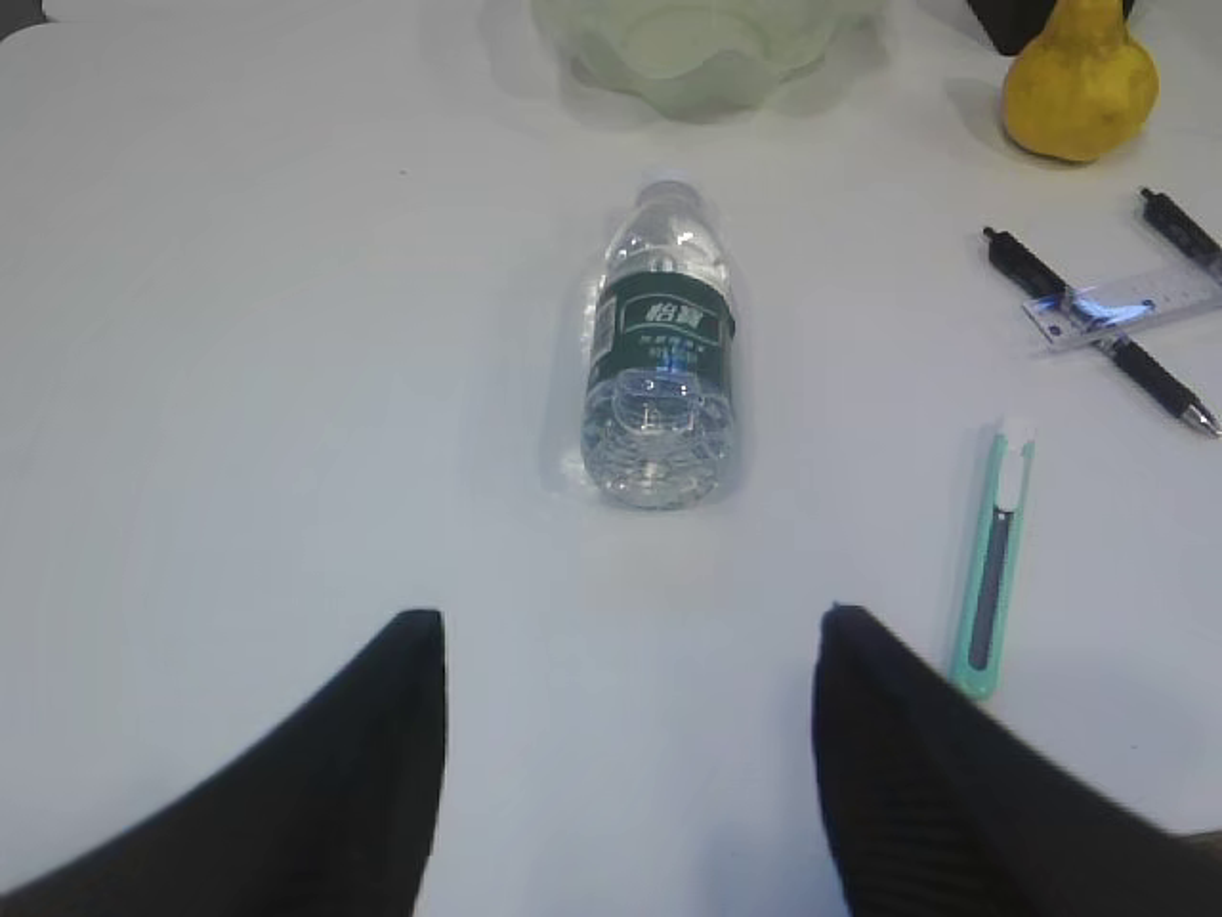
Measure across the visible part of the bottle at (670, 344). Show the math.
Physical size ≈ 5.7 cm
Edges: (592, 344), (730, 344)
Apparent size = 730 - 592 = 138 px
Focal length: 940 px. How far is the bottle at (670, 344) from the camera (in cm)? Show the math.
Distance = focal length × physical size / apparent size = 940 × 5.7 / 138 = 38.8 cm
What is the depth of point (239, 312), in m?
0.467
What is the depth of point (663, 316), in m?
0.380
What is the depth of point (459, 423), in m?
0.422
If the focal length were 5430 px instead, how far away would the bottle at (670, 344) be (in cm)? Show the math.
Distance = focal length × physical size / apparent size = 5430 × 5.7 / 138 = 224.3 cm
